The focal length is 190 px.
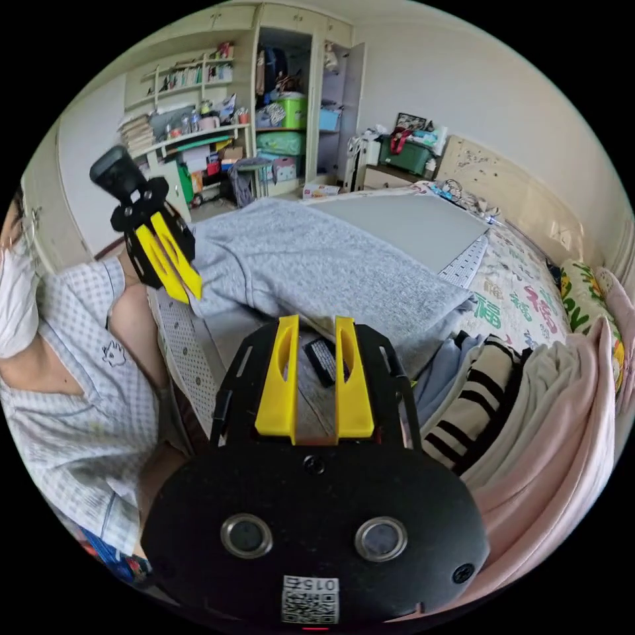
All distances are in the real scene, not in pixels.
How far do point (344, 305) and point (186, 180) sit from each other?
2.438 meters

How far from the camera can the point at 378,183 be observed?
155.1cm

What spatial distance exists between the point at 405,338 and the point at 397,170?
7.040ft

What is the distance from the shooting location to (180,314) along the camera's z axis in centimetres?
27.2

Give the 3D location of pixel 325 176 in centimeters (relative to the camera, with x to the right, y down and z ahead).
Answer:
(9.4, -221.6, 233.9)

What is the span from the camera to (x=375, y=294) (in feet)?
0.934

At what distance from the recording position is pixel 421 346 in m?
0.253

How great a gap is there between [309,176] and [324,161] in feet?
2.484

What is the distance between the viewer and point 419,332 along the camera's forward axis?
24.8 centimetres

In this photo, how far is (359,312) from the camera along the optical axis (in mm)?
258

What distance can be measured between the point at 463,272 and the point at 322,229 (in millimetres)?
422

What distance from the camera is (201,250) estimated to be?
1.103ft

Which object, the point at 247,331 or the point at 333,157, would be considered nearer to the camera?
the point at 247,331

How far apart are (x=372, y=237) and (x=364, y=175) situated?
1960 mm

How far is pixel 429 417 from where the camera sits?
0.177m

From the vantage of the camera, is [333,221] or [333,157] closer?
[333,221]

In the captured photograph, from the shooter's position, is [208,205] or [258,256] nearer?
[258,256]

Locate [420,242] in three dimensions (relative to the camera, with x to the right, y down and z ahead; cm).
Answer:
(31.6, -24.6, 50.0)

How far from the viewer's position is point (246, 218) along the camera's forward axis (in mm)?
447

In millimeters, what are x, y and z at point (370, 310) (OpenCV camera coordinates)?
(75, -16, 264)

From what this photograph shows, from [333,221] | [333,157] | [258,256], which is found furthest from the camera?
[333,157]

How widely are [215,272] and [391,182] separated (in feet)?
6.437

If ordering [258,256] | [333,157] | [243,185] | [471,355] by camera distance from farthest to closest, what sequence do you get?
[333,157], [243,185], [258,256], [471,355]
